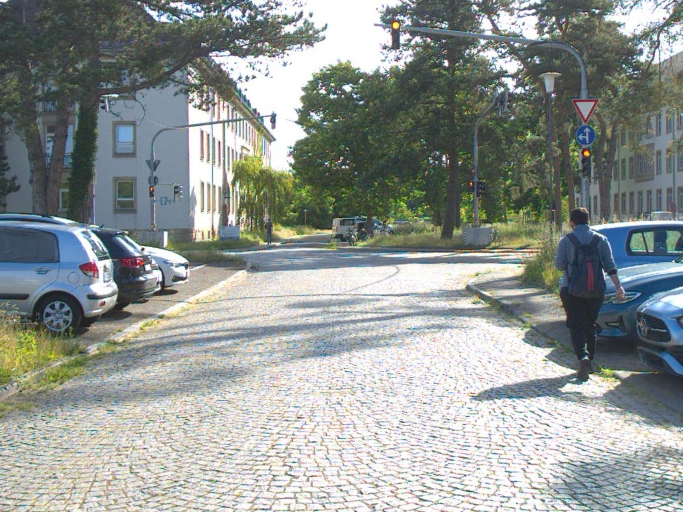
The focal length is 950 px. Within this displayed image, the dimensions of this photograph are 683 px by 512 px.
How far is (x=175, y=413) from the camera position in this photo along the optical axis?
7760 millimetres

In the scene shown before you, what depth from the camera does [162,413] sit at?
25.7ft

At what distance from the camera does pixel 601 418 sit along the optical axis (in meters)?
7.66

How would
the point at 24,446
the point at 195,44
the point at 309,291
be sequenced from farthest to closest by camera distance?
1. the point at 195,44
2. the point at 309,291
3. the point at 24,446

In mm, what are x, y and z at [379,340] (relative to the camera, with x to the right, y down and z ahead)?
(487, 1039, 12339)

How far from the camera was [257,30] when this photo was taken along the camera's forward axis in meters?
32.4

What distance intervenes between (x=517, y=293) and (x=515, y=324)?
421cm

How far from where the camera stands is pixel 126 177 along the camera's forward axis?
6203cm

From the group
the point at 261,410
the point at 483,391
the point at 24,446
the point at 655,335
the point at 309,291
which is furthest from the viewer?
the point at 309,291

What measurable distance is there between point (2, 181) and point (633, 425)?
5522 centimetres

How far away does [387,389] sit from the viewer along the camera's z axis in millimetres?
8741

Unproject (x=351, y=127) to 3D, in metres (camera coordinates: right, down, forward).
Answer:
(0.73, -8.87, 68.79)

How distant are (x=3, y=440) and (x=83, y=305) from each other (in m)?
6.20

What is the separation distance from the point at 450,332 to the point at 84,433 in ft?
22.7

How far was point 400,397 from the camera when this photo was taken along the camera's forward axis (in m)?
8.23

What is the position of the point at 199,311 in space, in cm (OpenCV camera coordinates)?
(-258, 97, 1744)

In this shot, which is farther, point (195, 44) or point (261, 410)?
point (195, 44)

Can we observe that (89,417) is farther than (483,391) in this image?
No

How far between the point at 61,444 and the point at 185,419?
1017 mm

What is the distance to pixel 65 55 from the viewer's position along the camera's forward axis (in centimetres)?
3385

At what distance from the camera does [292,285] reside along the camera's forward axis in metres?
23.3

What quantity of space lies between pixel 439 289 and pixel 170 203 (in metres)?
42.5
